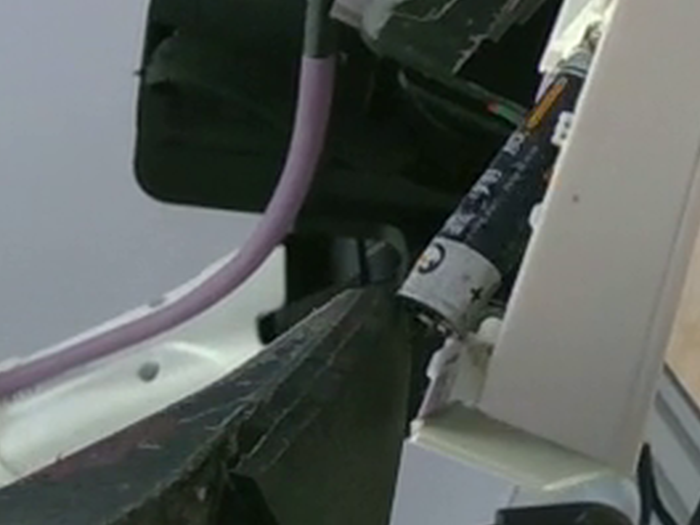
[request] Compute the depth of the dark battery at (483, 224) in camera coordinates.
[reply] approx. 0.153 m
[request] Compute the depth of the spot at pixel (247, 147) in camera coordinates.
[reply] approx. 0.329 m
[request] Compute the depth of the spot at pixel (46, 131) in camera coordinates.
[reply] approx. 0.690 m
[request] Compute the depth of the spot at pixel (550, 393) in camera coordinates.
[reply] approx. 0.138 m
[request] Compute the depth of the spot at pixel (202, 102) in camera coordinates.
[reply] approx. 0.316 m
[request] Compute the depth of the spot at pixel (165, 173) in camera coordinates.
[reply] approx. 0.336 m
